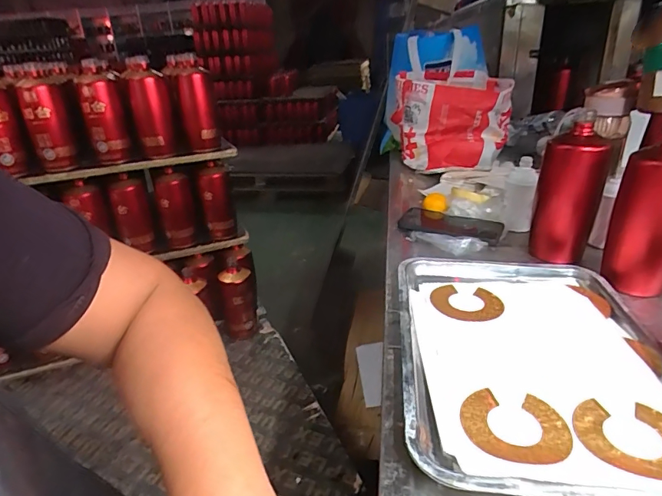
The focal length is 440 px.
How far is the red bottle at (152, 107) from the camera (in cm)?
98.7
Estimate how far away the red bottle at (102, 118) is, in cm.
95.0
